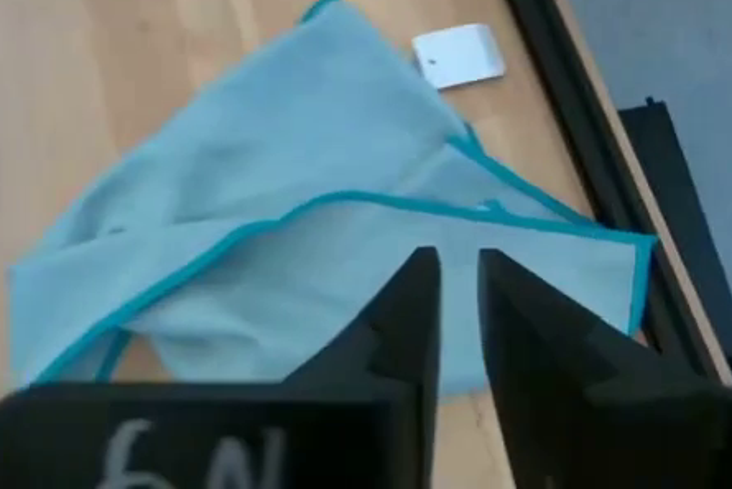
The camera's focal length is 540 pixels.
In the real world, how wide is the small white tag at 459,56 (cm)?
5.0 centimeters

For this image, determine the depth of the light blue microfiber towel at 283,209. Measure in cm.
29.3 centimeters

